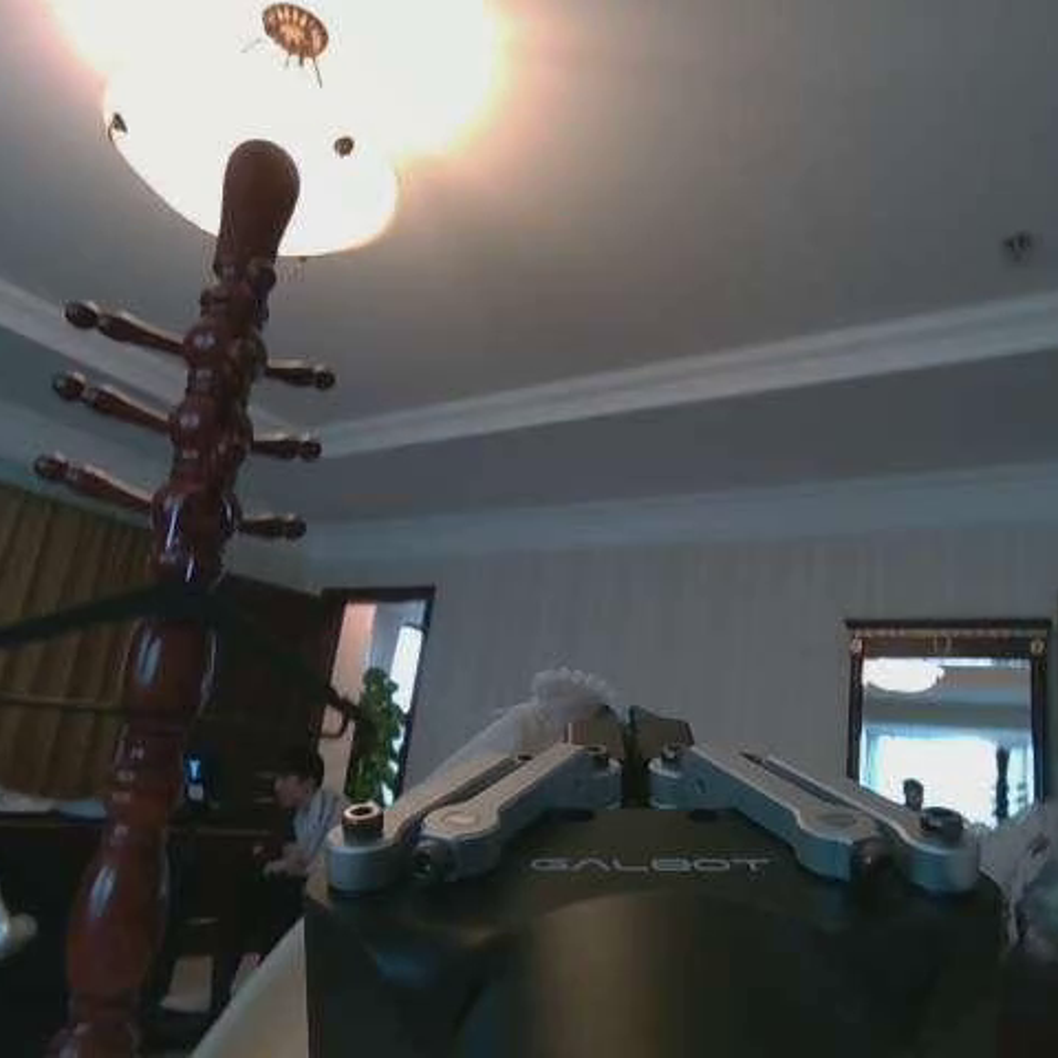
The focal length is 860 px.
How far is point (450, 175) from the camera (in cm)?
228.4
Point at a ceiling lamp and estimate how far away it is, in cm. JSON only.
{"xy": [247, 65], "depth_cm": 149.4}
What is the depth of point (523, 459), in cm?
384.7
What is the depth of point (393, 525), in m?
5.144
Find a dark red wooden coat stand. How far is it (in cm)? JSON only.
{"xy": [120, 902], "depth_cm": 78.3}
